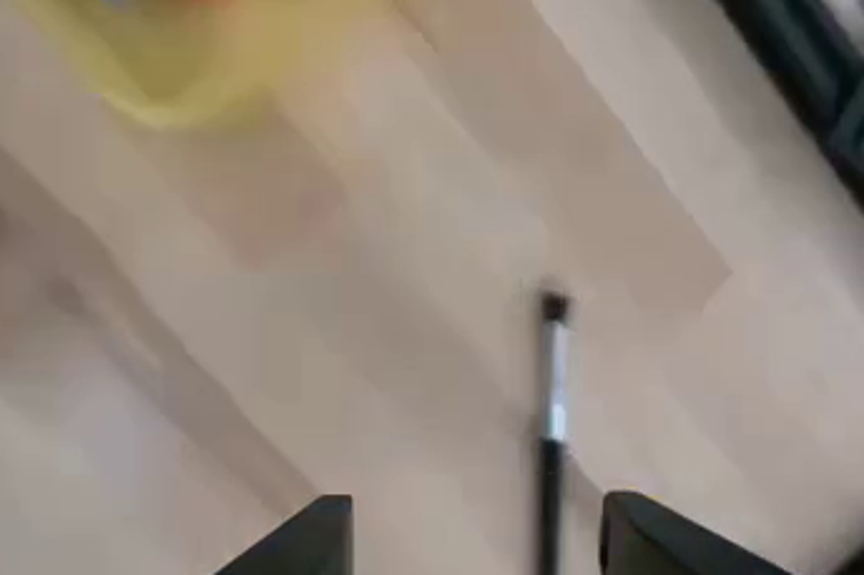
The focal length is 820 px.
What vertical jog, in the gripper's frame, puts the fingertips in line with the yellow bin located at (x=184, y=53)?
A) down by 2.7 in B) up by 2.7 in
B) up by 2.7 in
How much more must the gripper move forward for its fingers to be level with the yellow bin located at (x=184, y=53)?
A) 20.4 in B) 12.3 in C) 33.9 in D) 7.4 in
D) 7.4 in
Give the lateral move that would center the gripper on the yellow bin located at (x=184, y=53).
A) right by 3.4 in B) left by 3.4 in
B) left by 3.4 in
